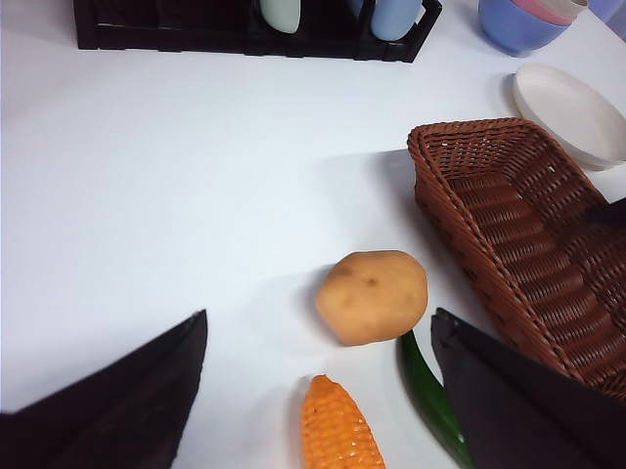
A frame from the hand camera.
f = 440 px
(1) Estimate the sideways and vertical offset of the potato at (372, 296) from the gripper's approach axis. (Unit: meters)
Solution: 0.034 meters right / 0.068 meters down.
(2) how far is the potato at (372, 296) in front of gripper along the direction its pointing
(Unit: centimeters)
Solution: 14.5 centimeters.
